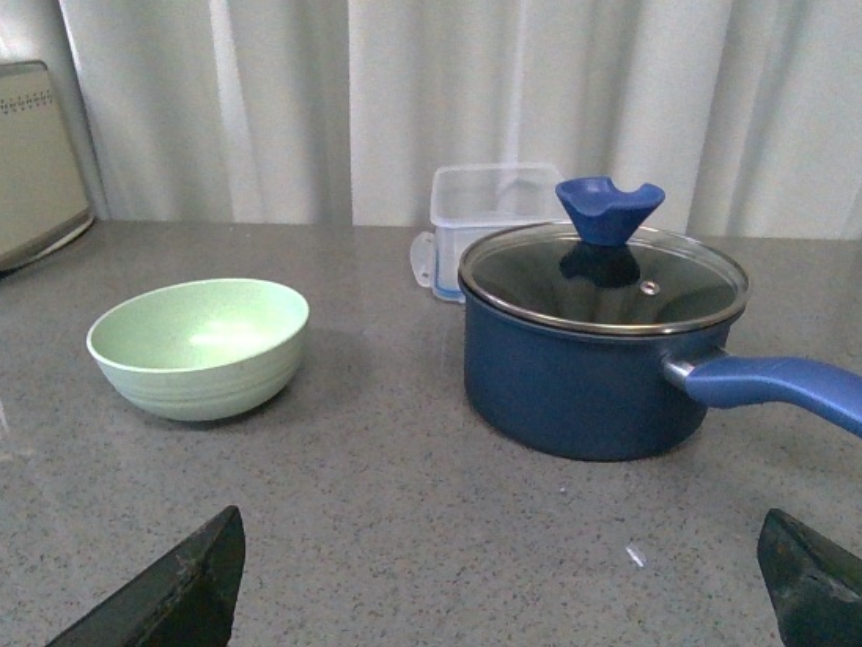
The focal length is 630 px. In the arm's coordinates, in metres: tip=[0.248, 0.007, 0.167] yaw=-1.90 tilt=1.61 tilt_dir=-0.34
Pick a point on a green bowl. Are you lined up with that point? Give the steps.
Green bowl: pixel (194, 351)
Where the gripper would land if lowered straight down: below the picture
Gap right in the picture ≈ -0.185 m
Gap up in the picture ≈ 0.329 m
Picture right, in the arm's axes = (cos(yaw), sin(yaw)) = (cos(-1.90), sin(-1.90)) = (-0.323, -0.946)
Picture up, in the arm's axes = (-sin(yaw), cos(yaw)) = (0.946, -0.323)
Move = gap right × picture right + gap up × picture up = -0.185 × (-0.323, -0.946) + 0.329 × (0.946, -0.323) = (0.371, 0.069) m
New position = tip + move = (0.248, 0.007) + (0.371, 0.069) = (0.619, 0.076) m
Distance to move = √(0.371² + 0.069²) = 0.377 m
Lined up (within 0.02 m)? 0.377 ≥ 0.02, so no
